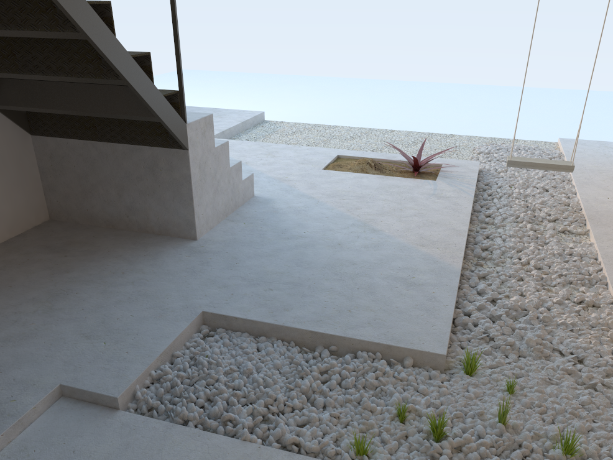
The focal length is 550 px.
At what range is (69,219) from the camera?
3.80 metres

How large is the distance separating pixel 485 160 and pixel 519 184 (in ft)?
2.76

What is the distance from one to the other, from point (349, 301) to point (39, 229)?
221 centimetres

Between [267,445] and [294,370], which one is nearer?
[267,445]

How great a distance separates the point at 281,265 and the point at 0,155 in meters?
1.86

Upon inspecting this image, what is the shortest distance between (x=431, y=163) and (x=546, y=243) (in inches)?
67.5

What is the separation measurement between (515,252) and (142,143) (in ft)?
8.07

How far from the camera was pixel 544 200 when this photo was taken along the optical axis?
4486 mm

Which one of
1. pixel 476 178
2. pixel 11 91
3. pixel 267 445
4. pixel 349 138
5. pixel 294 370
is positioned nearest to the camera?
pixel 267 445

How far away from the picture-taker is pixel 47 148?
3.64 m

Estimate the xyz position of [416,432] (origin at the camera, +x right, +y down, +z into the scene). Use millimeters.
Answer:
(422, 777, 2042)

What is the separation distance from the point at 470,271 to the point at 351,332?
117 centimetres

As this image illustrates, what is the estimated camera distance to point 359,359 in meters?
2.44

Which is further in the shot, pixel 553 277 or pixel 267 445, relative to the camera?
pixel 553 277

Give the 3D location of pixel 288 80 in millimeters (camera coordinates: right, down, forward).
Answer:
(-499, -4199, 15998)

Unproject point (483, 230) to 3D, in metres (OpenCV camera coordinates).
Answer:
(1.26, 0.01, 3.91)

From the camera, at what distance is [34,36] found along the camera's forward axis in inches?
99.0

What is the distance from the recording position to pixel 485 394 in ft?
7.35

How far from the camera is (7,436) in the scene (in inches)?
76.1

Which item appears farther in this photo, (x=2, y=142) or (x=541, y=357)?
(x=2, y=142)

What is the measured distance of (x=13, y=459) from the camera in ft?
6.15

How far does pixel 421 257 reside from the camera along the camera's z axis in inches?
130

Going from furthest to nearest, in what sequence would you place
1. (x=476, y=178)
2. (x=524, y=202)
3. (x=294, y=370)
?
(x=476, y=178) → (x=524, y=202) → (x=294, y=370)
